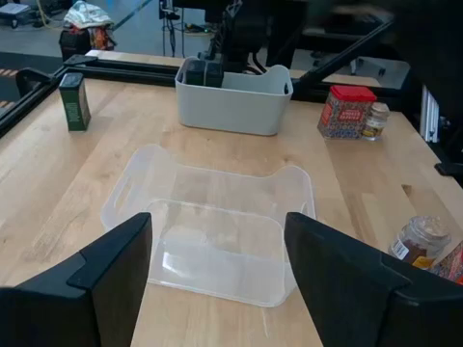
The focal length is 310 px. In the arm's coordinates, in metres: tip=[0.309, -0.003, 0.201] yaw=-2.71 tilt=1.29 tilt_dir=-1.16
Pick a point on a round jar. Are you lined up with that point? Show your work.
Round jar: pixel (423, 237)
Going straight down, the gripper lands: below the image
Error right in the image ≈ 0.241 m
Error up in the image ≈ 0.142 m
Image right, in the arm's axes = (cos(yaw), sin(yaw)) = (cos(-2.71), sin(-2.71)) = (-0.908, -0.418)
Image up, in the arm's axes = (-sin(yaw), cos(yaw)) = (0.418, -0.908)
Move = error right × image right + error up × image up = 0.241 × (-0.908, -0.418) + 0.142 × (0.418, -0.908) = (-0.159, -0.230) m
Target = tip + move = (0.309, -0.003) + (-0.159, -0.230) = (0.150, -0.233) m
Length of the move = √((-0.159)² + (-0.230)²) = 0.280 m
Lined up (within 0.02 m)? 0.280 ≥ 0.02, so no
